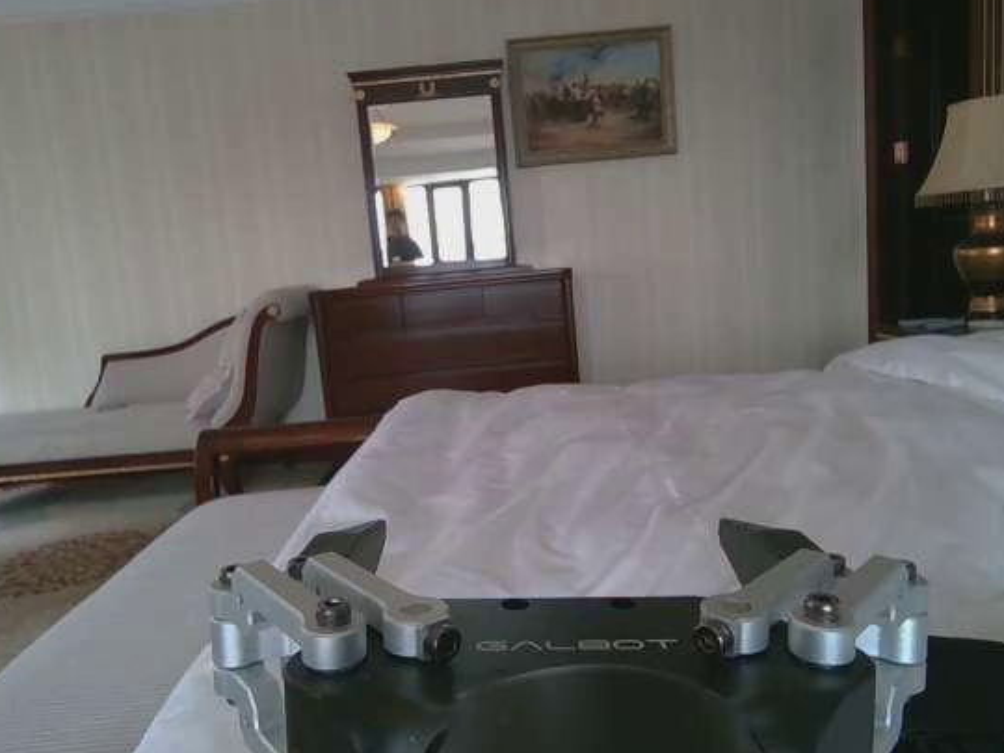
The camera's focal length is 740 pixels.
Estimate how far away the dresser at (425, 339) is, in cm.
330.2
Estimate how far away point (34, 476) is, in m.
3.037
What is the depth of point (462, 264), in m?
3.664
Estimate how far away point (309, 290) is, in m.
3.242
